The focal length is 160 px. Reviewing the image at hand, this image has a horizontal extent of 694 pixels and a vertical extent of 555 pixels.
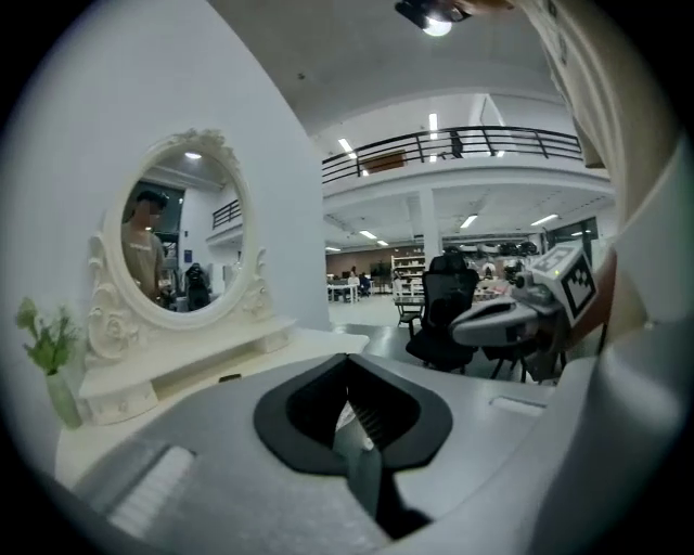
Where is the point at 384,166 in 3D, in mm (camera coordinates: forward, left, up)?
(3211, -851, 2442)

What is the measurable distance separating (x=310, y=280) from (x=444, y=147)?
4211mm

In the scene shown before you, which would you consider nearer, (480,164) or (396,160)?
(480,164)

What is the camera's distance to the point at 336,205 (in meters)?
3.487

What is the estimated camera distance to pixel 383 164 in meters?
3.155

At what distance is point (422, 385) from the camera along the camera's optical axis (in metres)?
0.061

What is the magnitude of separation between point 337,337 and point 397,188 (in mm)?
3181

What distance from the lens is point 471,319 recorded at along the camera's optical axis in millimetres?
178

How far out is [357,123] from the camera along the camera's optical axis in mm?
2803

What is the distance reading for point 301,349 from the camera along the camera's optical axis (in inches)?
23.85

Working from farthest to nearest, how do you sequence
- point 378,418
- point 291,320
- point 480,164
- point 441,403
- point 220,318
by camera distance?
point 480,164 → point 291,320 → point 220,318 → point 378,418 → point 441,403

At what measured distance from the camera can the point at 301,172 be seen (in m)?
1.018

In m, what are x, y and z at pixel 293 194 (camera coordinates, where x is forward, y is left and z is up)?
(0.936, 0.330, 0.507)

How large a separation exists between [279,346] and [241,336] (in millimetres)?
160

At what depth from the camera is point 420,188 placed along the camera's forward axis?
2.765 metres

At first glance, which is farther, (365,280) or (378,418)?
(365,280)

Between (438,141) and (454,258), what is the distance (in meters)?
3.305

